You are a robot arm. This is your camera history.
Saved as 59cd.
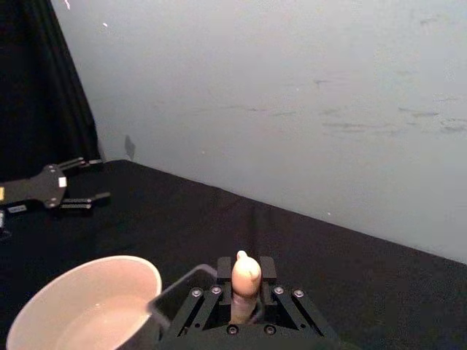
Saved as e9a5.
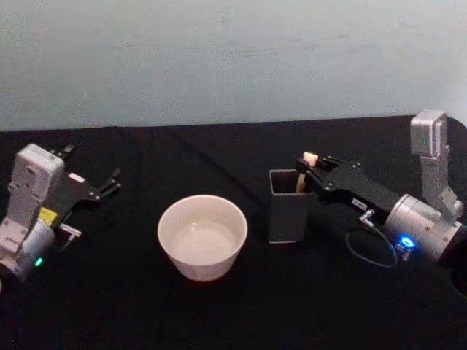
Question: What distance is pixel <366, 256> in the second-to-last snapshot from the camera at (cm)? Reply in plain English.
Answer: Pixel <366, 256> in the second-to-last snapshot sits about 37.7 cm away.

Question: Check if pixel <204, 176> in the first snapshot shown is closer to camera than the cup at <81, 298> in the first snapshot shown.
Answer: No.

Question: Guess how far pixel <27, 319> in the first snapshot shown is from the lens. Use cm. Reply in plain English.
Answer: About 26.2 cm.

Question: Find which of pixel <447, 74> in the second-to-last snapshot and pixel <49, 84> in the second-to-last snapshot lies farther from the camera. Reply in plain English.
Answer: Pixel <49, 84> in the second-to-last snapshot is the more distant one.

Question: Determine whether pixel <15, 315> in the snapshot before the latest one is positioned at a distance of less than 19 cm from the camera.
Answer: No.

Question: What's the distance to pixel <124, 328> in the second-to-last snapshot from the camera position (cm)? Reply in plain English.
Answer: Approximately 30.0 cm.

